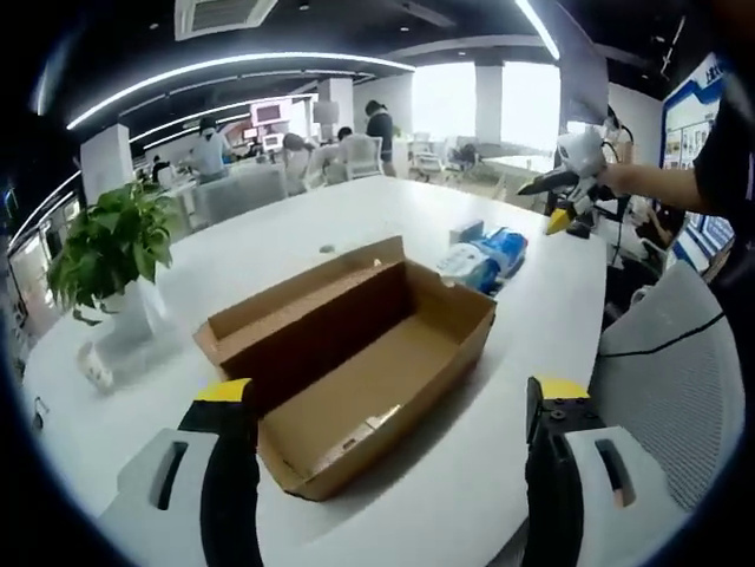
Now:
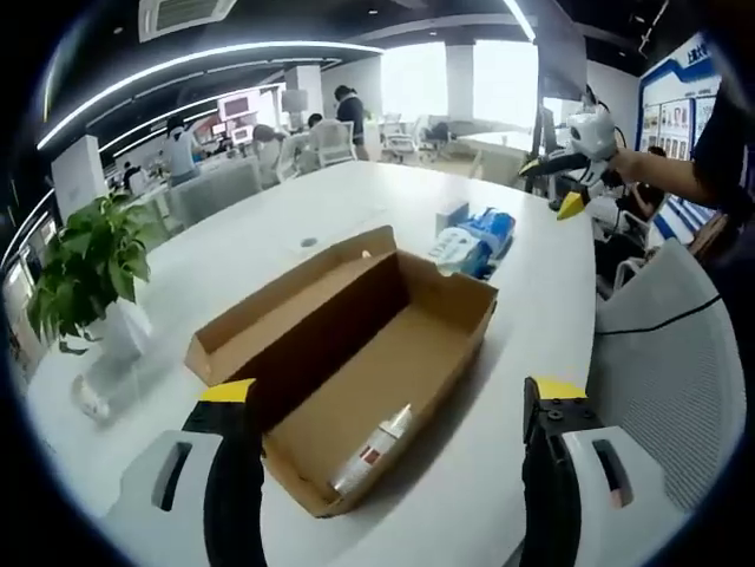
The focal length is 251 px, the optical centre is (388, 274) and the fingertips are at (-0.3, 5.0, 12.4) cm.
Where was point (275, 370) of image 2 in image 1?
[277, 358]
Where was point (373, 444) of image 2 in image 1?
[357, 436]
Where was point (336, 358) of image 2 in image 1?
[337, 356]
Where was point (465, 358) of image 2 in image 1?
[455, 364]
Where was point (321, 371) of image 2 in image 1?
[321, 366]
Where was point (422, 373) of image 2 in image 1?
[417, 377]
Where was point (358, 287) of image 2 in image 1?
[363, 291]
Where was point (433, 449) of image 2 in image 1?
[421, 448]
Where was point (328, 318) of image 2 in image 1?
[333, 317]
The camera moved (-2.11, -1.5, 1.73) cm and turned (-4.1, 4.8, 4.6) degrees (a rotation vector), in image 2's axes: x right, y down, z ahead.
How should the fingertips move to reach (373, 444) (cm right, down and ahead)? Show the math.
Match in image 1: (357, 436)
Lens distortion: too large to triangulate
Depth by eye ≈ 19.8 cm
Right of the camera ≈ -1.4 cm
Down from the camera ≈ 16.1 cm
Offset = (right, down, depth) − fingertips = (-1.4, 16.1, 19.8) − (-0.3, 5.0, 12.4) = (-1.1, 11.1, 7.4) cm
Would closing now pinch that exact spot? no
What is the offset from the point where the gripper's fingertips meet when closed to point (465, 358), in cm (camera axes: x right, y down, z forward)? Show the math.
Match in image 1: (455, 364)
Lens distortion: small
With the camera's turn undone = (455, 364) rotated by (4.1, -4.8, -4.6) degrees = (438, 338)
Shift in x = 438 − 465 = -27 px
Pixels from centre = 438 − 388 = 50 px
Depth = (focal length × move right − pixels from centre × move ahead) ÷ shift = (251 × (-2.11) − 50 × 1.73) ÷ (-27) = (-529.61 − 86.5) ÷ (-27) = -616.11 ÷ (-27) = 22.8 cm
Right of the camera ≈ 7.6 cm
Down from the camera ≈ 8.2 cm
Offset = (right, down, depth) − fingertips = (7.6, 8.2, 22.8) − (-0.3, 5.0, 12.4) = (7.9, 3.2, 10.4) cm
Would closing now pinch that exact spot? no
